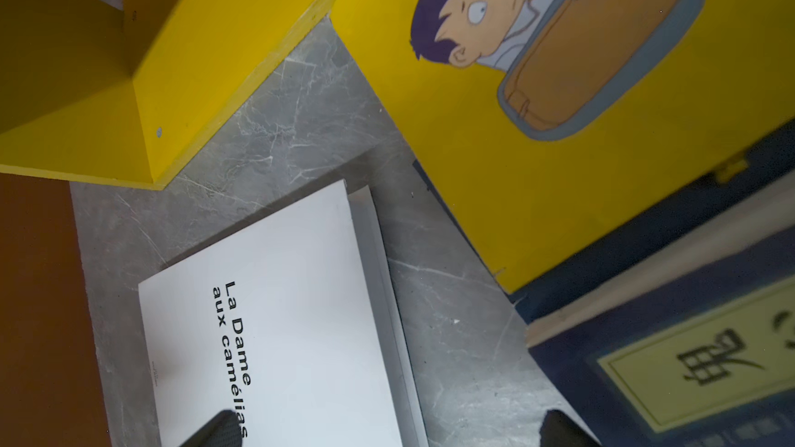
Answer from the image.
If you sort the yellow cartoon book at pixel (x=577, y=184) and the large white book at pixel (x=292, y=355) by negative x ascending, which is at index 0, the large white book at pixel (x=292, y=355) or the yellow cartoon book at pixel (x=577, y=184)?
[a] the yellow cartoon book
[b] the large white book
[a]
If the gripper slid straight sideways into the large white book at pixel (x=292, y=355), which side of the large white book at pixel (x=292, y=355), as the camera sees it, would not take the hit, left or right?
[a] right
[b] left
[b]
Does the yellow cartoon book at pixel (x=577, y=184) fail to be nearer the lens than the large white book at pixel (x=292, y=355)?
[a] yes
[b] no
[b]
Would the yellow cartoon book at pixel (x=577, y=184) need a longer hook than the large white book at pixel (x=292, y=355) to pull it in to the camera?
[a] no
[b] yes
[a]
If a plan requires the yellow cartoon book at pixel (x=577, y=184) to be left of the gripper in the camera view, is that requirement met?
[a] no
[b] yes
[a]
